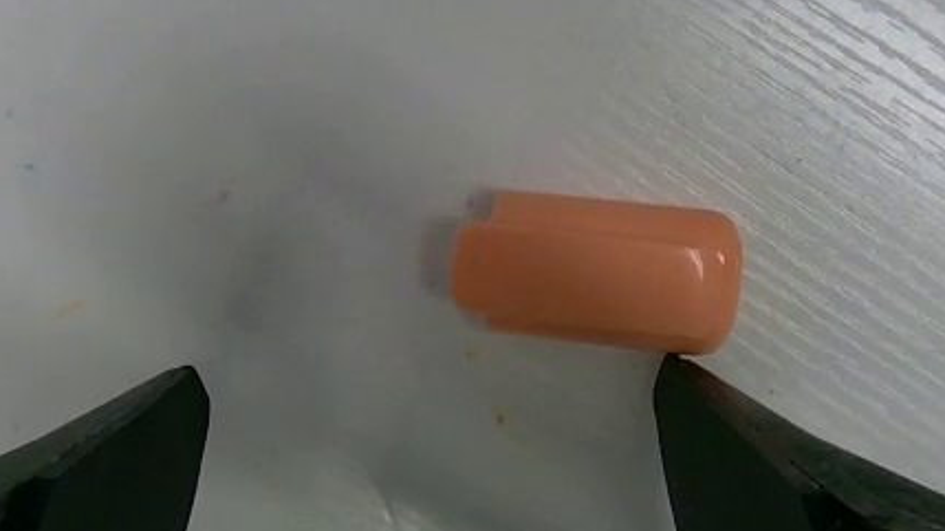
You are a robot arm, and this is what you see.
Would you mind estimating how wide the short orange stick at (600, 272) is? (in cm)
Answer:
2.2
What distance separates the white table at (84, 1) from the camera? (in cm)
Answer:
15.0
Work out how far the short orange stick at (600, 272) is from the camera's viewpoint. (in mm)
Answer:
131
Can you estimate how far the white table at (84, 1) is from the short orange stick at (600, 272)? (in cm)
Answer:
10.0
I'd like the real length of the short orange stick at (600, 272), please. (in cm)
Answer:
5.2
